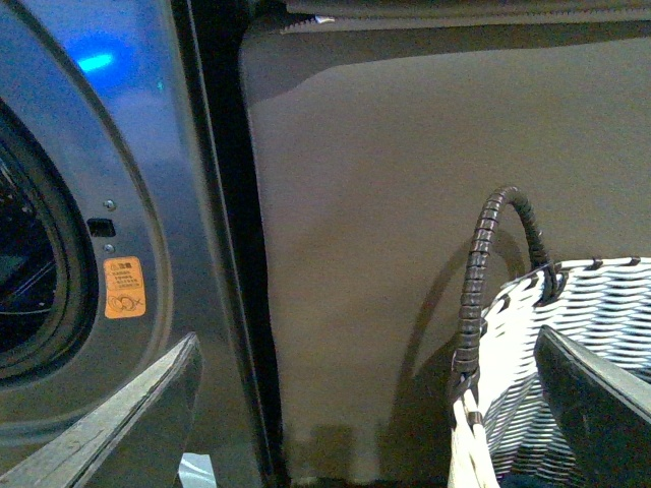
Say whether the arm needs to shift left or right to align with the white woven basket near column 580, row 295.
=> right
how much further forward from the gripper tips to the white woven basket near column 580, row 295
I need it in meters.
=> 0.195
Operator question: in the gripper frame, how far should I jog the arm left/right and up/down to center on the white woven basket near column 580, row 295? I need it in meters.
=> right 0.203 and down 0.131
